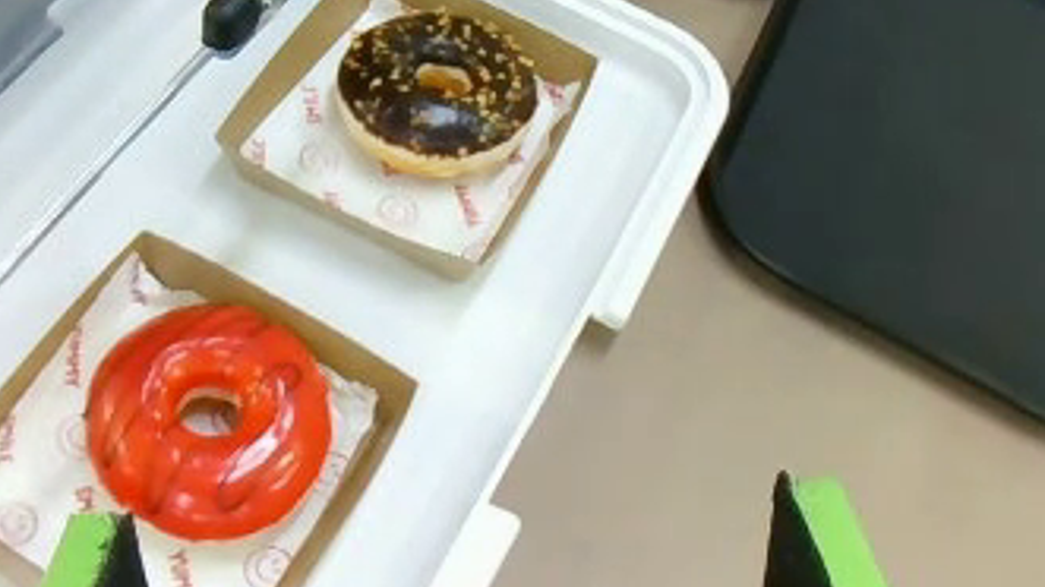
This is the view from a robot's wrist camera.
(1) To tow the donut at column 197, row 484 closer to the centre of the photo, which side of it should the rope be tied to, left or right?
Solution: right
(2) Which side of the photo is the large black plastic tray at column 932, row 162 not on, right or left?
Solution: left
